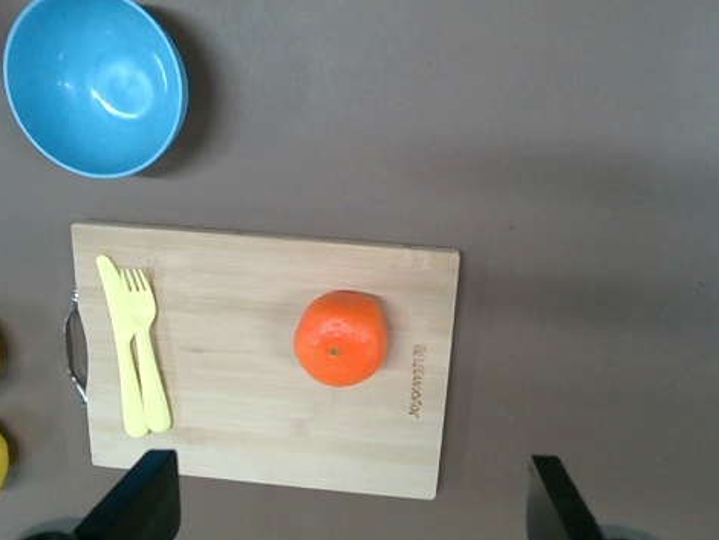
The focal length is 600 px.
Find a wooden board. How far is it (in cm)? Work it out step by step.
Pixel: (253, 418)
Edges: (87, 347), (447, 375)
Size in pixels = √((447 - 87)² + (375 - 347)²) = 361 px
True size ≈ 32.3 cm
Depth = focal length · true size / size in pixels = 600 · 32.3 / 361 = 53.7 cm
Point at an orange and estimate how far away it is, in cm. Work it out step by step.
Pixel: (341, 334)
Edges: (340, 291), (340, 386)
Size in pixels = 386 - 291 = 95 px
True size ≈ 7.5 cm
Depth = focal length · true size / size in pixels = 600 · 7.5 / 95 = 47.4 cm
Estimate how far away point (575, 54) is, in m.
0.454
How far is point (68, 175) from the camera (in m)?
0.501
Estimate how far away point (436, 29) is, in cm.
45.5
